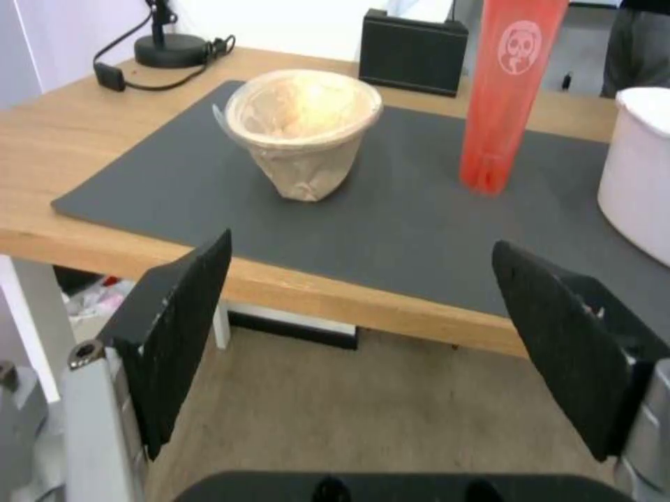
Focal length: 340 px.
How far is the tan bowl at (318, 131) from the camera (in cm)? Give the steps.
Physical size ≈ 13.9 cm
Edges: (267, 73), (350, 167)
Size in pixels = √((350 − 267)² + (167 − 73)²) = 125 px
Distance = focal length × physical size ÷ size in pixels = 340 × 13.9 ÷ 125 = 37.8 cm
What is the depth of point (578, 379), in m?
0.09
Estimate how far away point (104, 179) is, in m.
0.36
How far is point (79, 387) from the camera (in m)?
0.07
